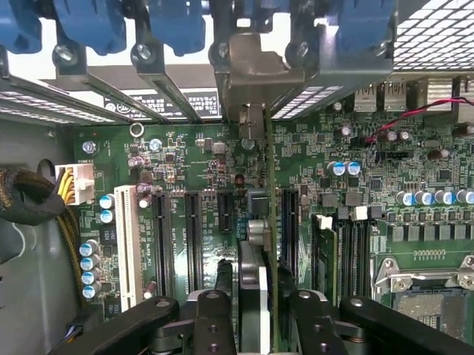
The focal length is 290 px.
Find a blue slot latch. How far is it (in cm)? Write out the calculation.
Position in the image: (174, 22)
Edges: (151, 28), (204, 28)
Span in pixels = 204 - 151 = 53 px
Physical span: about 1.2 cm
Distance from the camera = focal length * physical span / span in pixels = 290 * 1.2 / 53 = 6.6 cm
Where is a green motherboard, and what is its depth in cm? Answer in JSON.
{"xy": [185, 159], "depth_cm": 18.5}
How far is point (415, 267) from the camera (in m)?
0.194
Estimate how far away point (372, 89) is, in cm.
16.8
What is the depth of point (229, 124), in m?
0.183
